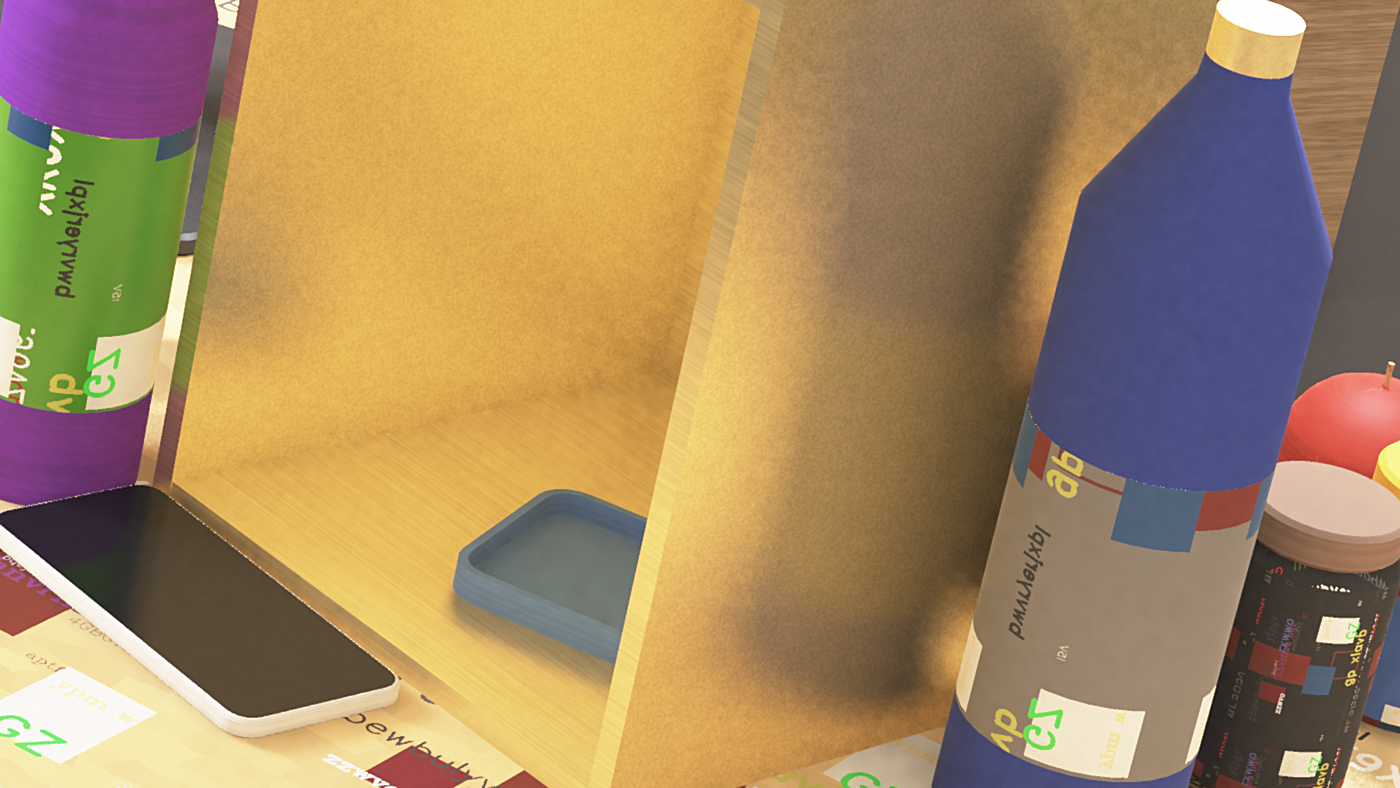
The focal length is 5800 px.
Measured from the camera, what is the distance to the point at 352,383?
217.3cm

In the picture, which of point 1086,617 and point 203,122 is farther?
point 203,122

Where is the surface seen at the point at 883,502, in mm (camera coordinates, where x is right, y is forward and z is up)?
(64, 2013, -38)

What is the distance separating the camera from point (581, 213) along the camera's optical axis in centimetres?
221.9

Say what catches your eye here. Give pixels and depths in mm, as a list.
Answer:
- jar (1304, 633): 2054 mm
- bottle (1149, 436): 1946 mm

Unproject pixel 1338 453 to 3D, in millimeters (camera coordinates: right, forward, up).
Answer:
(249, 2265, -23)

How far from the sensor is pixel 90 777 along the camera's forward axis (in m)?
1.949

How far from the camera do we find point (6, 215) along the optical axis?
6.788 feet

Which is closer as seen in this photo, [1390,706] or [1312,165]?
[1390,706]

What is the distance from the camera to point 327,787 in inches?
77.73

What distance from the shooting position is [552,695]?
204.3 centimetres

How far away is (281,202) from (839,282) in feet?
0.847

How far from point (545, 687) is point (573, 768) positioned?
5.5cm

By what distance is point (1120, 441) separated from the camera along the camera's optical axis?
1950mm

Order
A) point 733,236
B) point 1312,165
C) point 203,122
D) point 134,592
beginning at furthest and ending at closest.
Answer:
point 1312,165 → point 203,122 → point 134,592 → point 733,236

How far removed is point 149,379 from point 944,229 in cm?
32.5

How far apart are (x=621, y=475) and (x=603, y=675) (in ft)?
0.523

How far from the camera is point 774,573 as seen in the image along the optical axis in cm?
198.8
